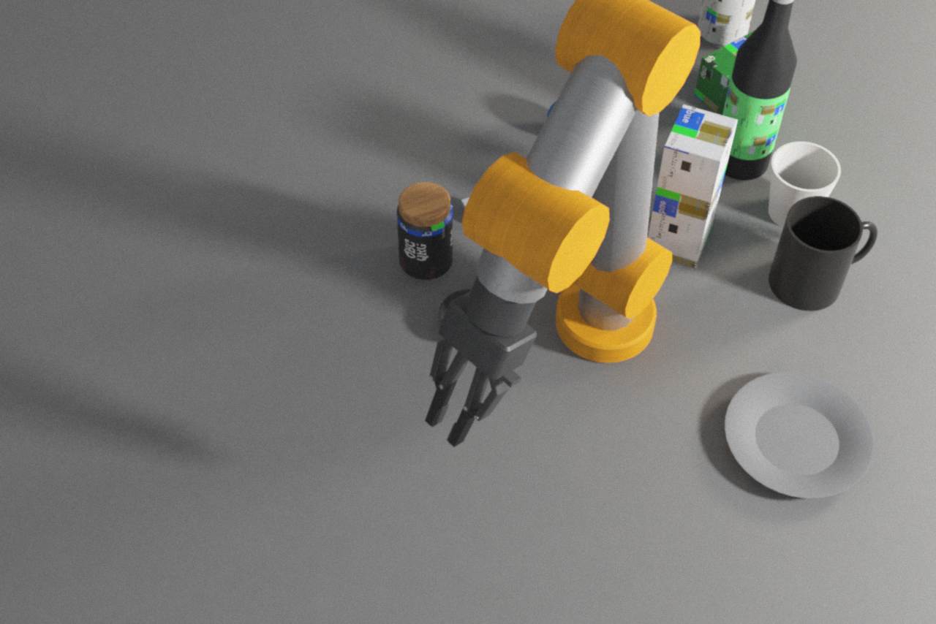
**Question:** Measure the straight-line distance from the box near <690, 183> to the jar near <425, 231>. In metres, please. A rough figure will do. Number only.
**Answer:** 0.3

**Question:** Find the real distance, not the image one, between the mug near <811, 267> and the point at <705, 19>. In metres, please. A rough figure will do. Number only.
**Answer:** 0.5

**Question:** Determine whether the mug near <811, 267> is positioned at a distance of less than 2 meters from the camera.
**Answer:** yes

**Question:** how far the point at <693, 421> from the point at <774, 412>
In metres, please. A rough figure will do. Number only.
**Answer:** 0.1

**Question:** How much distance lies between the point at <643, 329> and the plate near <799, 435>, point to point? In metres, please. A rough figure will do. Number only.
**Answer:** 0.2

